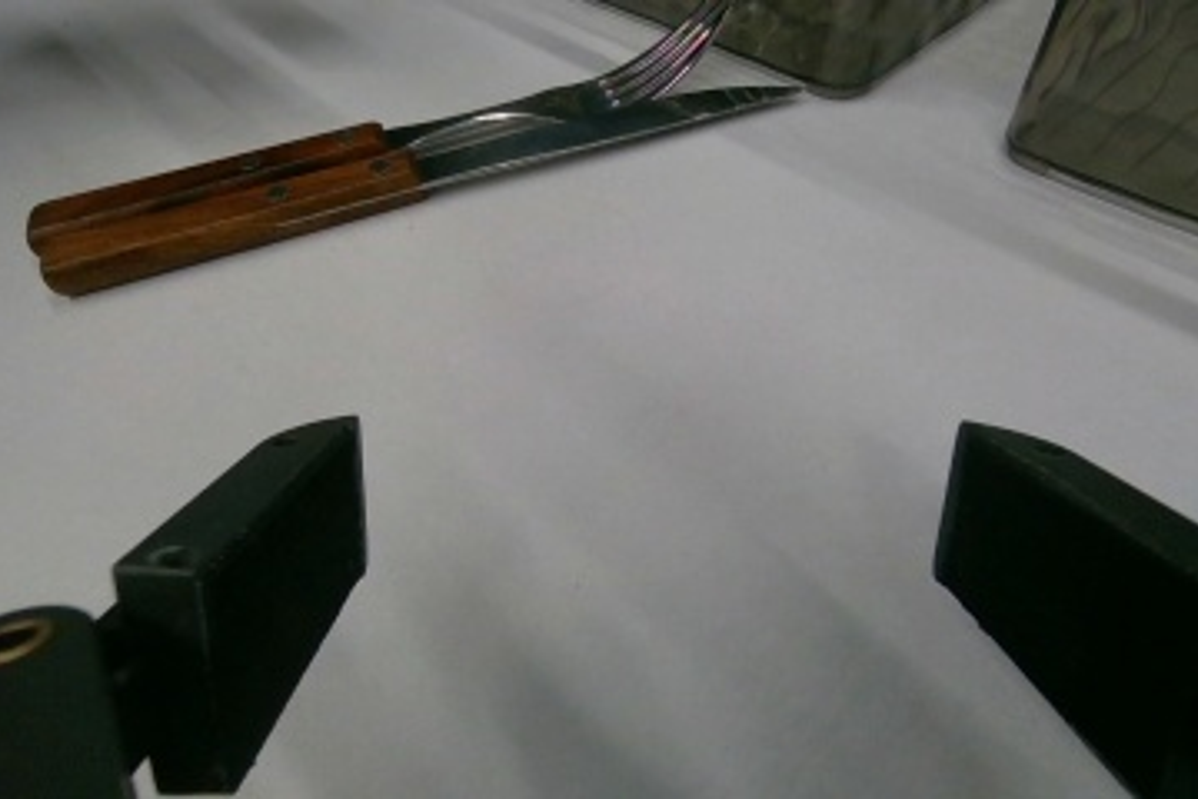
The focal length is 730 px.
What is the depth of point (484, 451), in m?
0.141
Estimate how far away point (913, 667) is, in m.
0.107
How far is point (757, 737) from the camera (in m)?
0.104
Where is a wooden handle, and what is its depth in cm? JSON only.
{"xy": [151, 224], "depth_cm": 18.6}
